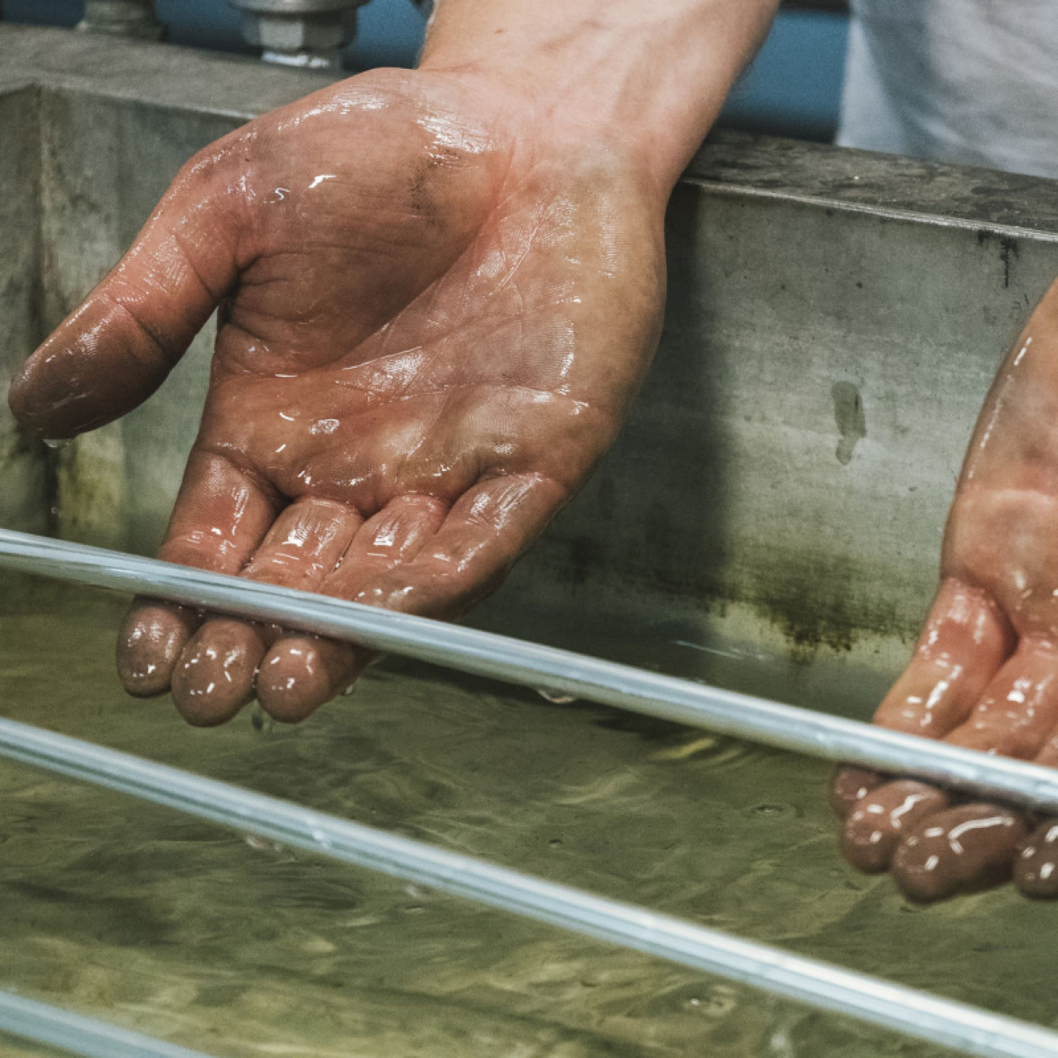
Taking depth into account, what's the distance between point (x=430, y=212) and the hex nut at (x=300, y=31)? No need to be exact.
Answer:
~21 cm.
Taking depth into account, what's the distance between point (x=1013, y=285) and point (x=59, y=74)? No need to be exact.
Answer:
~30 cm.
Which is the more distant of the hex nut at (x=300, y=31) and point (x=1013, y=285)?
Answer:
The hex nut at (x=300, y=31).
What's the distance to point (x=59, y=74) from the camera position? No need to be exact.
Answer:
~67 cm.
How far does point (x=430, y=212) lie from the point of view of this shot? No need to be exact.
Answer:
~57 cm.
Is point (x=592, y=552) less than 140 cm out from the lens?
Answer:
Yes.
